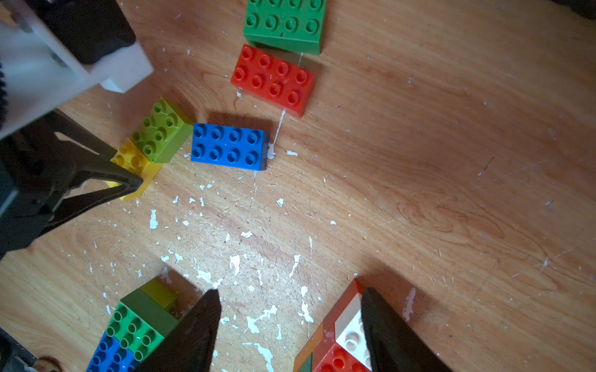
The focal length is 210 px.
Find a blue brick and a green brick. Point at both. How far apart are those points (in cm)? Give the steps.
Blue brick: pixel (230, 146), depth ≈ 18.1 cm
Green brick: pixel (282, 24), depth ≈ 16.6 cm
Gap across the image ≈ 10.0 cm
Depth gap = 18.1 - 16.6 = 1.5 cm
Straight-line distance = √(gap across the image² + depth gap²) = √(10.0² + 1.5²) = 10.1 cm
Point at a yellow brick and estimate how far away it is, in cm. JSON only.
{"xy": [129, 158], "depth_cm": 19.7}
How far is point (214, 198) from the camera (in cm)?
20.8
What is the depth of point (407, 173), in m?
0.18
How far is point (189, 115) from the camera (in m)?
0.21
